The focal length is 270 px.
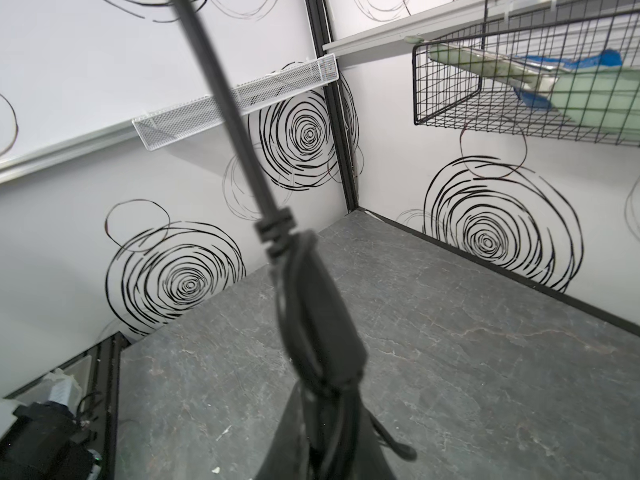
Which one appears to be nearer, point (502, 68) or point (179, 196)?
point (502, 68)

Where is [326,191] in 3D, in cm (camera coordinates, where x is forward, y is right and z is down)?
(85.7, 1.9, -14.6)

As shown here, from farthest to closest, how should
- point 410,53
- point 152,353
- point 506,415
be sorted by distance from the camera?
point 152,353
point 410,53
point 506,415

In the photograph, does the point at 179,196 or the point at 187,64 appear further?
the point at 179,196

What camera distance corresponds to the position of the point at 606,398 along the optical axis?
13.04 inches

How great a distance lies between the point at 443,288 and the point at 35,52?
0.819 metres

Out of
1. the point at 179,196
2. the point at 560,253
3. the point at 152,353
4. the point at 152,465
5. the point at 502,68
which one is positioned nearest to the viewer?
the point at 502,68

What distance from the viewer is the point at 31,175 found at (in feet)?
1.632

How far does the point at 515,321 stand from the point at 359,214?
0.483 metres

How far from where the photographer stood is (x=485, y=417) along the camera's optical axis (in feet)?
1.137

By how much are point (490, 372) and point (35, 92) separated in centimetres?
85.1

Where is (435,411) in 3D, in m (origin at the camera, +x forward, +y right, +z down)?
(0.366, 0.158, 0.220)

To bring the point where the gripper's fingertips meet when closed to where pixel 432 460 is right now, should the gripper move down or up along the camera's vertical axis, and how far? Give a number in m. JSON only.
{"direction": "down", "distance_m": 0.202}

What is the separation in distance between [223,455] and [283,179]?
0.591m

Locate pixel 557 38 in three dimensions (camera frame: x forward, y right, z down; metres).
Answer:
(0.328, 0.294, -0.234)

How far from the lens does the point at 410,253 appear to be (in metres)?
0.629

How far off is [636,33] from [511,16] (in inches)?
5.02

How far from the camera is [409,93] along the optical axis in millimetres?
581

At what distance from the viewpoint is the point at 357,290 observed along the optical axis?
22.83 inches

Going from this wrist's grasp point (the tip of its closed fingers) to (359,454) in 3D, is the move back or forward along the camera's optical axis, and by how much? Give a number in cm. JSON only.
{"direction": "back", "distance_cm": 3.4}

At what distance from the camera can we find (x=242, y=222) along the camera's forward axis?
2.435 feet

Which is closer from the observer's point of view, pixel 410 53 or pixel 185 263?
pixel 410 53

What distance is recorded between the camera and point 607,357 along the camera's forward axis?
0.365m

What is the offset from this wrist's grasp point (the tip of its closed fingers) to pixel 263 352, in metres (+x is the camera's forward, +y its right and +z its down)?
(0.419, -0.109, 0.150)

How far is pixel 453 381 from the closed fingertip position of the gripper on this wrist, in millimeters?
382

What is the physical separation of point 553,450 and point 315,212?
27.28 inches

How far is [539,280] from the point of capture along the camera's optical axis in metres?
0.509
